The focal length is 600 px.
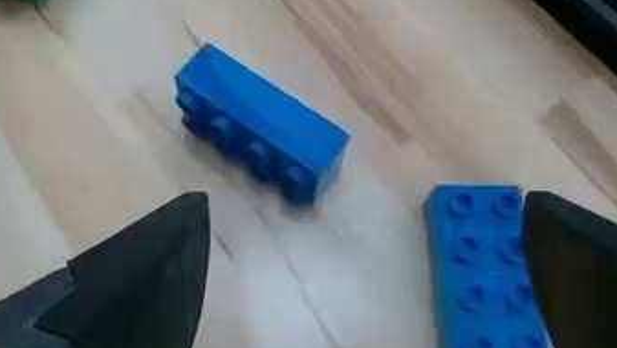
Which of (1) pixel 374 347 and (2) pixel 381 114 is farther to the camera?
(2) pixel 381 114

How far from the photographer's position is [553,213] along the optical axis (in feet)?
0.311

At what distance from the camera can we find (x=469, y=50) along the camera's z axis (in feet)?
0.863

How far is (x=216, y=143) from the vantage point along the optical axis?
23.0cm

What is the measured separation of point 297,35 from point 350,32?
2.4cm

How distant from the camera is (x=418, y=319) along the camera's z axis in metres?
0.218

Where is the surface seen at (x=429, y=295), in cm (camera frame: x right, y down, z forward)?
(4.4, 4.4, 22.2)

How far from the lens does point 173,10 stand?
0.856 ft

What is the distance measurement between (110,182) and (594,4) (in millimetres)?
220

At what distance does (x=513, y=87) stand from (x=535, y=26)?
0.037m

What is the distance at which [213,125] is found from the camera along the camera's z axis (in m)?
0.213

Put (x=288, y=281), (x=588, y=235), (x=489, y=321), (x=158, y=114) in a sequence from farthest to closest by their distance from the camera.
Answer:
(x=158, y=114) → (x=288, y=281) → (x=489, y=321) → (x=588, y=235)

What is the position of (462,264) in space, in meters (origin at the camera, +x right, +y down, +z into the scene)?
(0.053, 0.031, 0.207)

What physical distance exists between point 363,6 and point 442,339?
0.484 ft

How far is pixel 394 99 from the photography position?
0.825 ft

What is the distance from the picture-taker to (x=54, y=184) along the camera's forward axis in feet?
0.747

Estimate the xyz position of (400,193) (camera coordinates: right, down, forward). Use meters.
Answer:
(0.036, 0.007, 0.236)

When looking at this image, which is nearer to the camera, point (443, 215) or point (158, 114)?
point (443, 215)

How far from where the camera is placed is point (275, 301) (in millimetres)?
217

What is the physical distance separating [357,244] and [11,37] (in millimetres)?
172

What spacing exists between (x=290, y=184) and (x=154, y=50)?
9.0cm

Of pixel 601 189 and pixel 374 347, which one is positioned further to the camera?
pixel 601 189

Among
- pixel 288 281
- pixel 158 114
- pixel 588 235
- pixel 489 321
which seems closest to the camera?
pixel 588 235
